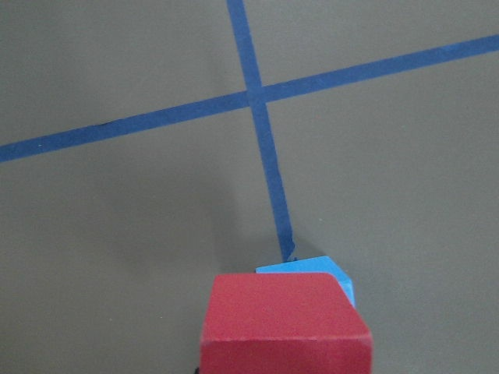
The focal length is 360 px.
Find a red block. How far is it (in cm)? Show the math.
Location: (273, 323)
Edge pixels: (204, 323), (364, 323)
Apparent size = 364 - 204 = 160 px
Real size ≈ 5.2 cm
Depth = focal length · real size / apparent size = 360 · 5.2 / 160 = 11.7 cm
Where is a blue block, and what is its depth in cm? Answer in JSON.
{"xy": [323, 264], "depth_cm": 22.2}
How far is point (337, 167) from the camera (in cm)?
23.1
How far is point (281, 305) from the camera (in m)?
0.130
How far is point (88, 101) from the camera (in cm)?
22.1
